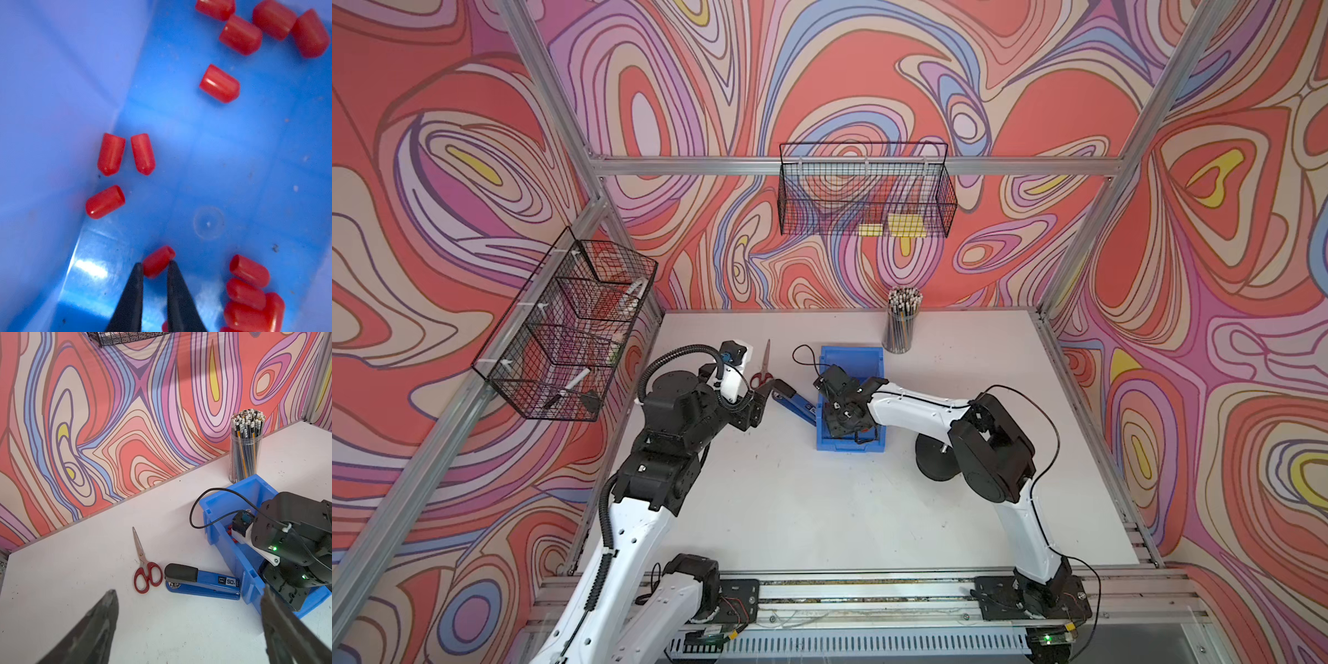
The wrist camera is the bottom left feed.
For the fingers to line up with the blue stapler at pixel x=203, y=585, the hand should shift 30 millimeters to the right.
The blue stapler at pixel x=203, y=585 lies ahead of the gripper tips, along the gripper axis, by 175 millimeters.
